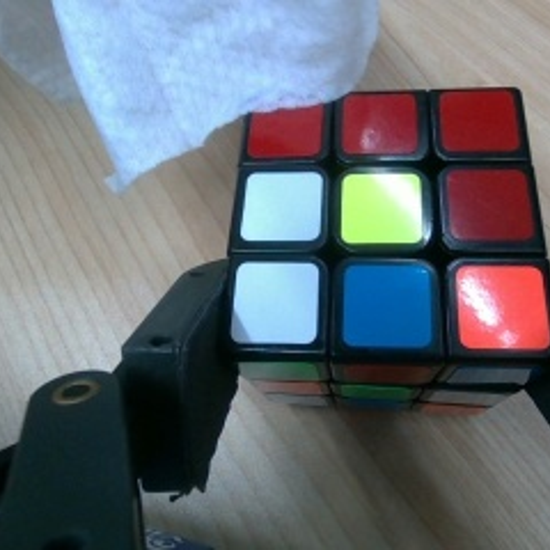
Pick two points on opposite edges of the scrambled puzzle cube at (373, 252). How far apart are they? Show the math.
Physical span ~ 4.8 cm
Opposite edges: (230, 252), (544, 252)
Span in pixels = 544 - 230 = 314 px
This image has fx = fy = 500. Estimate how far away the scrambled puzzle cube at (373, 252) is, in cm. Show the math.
Depth = focal length * physical span / span in pixels = 500 * 4.8 / 314 = 7.6 cm
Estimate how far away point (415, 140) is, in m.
0.082
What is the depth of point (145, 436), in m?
0.065
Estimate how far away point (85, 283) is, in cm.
16.1
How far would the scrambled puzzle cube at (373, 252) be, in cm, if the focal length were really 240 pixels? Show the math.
Depth = focal length * physical span / span in pixels = 240 * 4.8 / 314 = 3.7 cm
